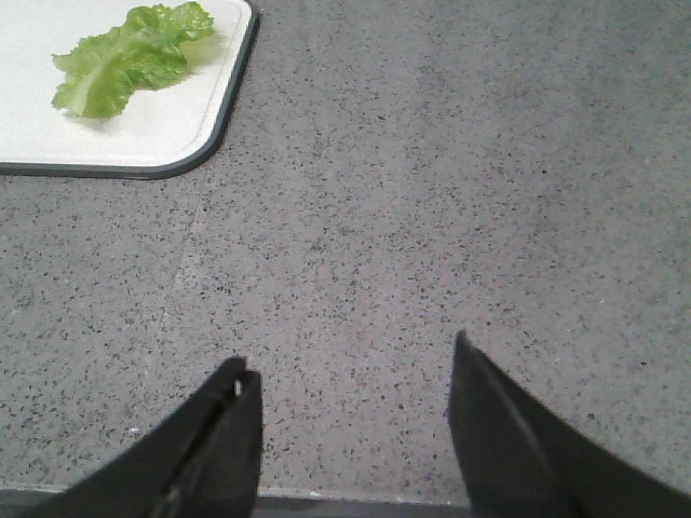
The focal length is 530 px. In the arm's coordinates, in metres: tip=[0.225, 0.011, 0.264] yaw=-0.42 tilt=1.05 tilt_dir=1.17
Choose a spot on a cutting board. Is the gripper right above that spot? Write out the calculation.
Cutting board: pixel (168, 128)
Spot straight below the gripper: below the picture
Offset right in the picture ≈ -0.138 m
Offset up in the picture ≈ 0.271 m
Picture right, in the arm's axes = (cos(yaw), sin(yaw)) = (cos(-0.42), sin(-0.42)) = (0.913, -0.408)
Picture up, in the arm's axes = (-sin(yaw), cos(yaw)) = (0.408, 0.913)
Move = offset right · picture right + offset up · picture up = -0.138 · (0.913, -0.408) + 0.271 · (0.408, 0.913) = (-0.015, 0.304) m
Target = tip + move = (0.225, 0.011) + (-0.015, 0.304) = (0.210, 0.315) m
Distance to move = √((-0.015)² + 0.304²) = 0.304 m
Lined up (within 0.02 m)? 0.304 ≥ 0.02, so no
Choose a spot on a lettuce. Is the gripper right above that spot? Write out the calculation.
Lettuce: pixel (137, 54)
Spot straight below the gripper: below the picture
Offset right in the picture ≈ -0.171 m
Offset up in the picture ≈ 0.344 m
Picture right, in the arm's axes = (cos(yaw), sin(yaw)) = (cos(-0.42), sin(-0.42)) = (0.913, -0.408)
Picture up, in the arm's axes = (-sin(yaw), cos(yaw)) = (0.408, 0.913)
Move = offset right · picture right + offset up · picture up = -0.171 · (0.913, -0.408) + 0.344 · (0.408, 0.913) = (-0.016, 0.384) m
Target = tip + move = (0.225, 0.011) + (-0.016, 0.384) = (0.209, 0.395) m
Distance to move = √((-0.016)² + 0.384²) = 0.384 m
Lined up (within 0.02 m)? 0.384 ≥ 0.02, so no
